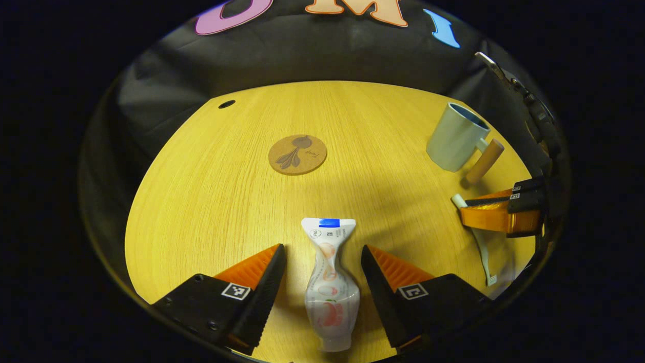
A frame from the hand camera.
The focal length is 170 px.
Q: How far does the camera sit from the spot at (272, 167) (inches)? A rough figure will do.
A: 8 in
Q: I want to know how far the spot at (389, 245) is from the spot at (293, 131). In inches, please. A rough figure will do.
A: 10 in
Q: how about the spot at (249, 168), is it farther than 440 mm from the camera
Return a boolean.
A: false
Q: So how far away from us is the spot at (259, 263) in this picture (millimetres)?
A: 104 mm
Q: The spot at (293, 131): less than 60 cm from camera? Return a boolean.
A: true
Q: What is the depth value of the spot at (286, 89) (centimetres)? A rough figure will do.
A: 43 cm
